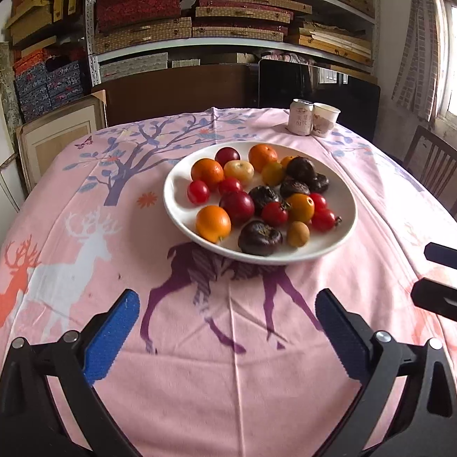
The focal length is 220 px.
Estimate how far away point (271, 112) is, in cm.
62.1
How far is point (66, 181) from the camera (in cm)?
34.3
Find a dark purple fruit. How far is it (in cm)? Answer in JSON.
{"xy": [301, 168], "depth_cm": 28.6}
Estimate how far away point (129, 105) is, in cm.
96.9
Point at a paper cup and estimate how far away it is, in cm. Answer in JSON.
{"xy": [326, 119], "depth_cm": 46.3}
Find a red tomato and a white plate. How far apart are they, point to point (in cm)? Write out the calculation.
Red tomato: pixel (198, 192), depth ≈ 26.6 cm
White plate: pixel (177, 214), depth ≈ 24.3 cm
Difference across the image ≈ 3.6 cm
Depth difference = 26.6 − 24.3 = 2.3 cm
Straight-line distance = √(difference across the image² + depth difference²) = √(3.6² + 2.3²) = 4.3 cm
